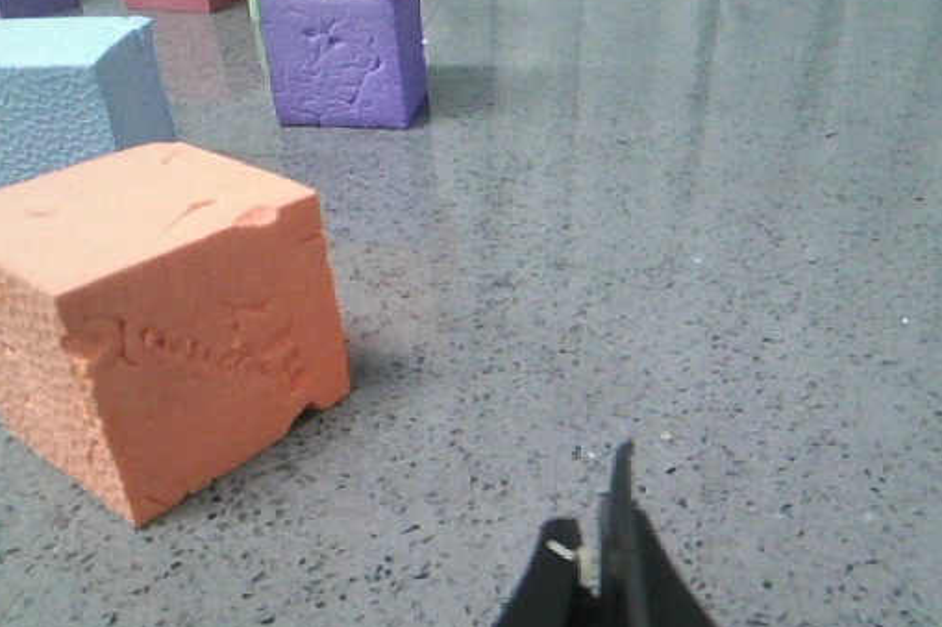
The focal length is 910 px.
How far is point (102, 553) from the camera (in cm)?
19.7
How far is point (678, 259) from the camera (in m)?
0.311
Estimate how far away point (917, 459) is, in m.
0.224
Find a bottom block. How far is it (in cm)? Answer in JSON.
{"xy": [341, 50], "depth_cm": 39.8}
